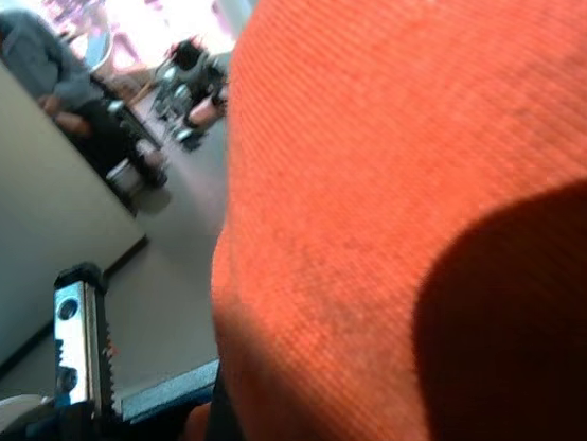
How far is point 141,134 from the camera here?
198.8 cm

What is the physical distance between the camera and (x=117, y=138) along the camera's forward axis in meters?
1.773

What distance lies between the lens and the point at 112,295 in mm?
1438

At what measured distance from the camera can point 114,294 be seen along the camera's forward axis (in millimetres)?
1437
